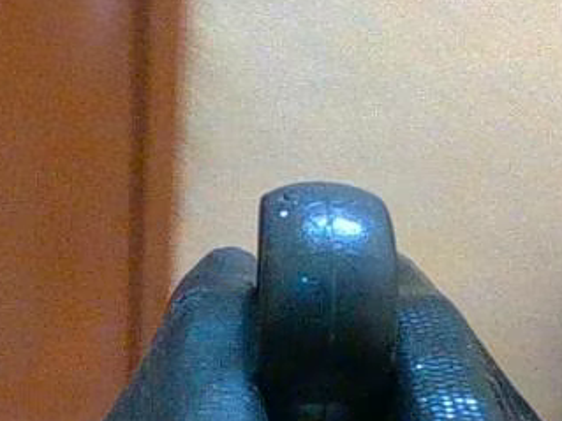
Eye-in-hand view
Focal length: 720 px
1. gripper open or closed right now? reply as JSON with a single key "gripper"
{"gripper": "closed"}
2. What is the depth value of the spot at pixel x=289, y=289? I need it in inches.
~2.7 inches
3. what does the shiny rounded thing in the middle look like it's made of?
Probably hard plastic
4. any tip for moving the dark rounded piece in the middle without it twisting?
Move slowly, keep it centred
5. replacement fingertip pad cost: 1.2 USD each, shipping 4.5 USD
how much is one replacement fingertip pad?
One replacement fingertip pad costs 1.2 USD.
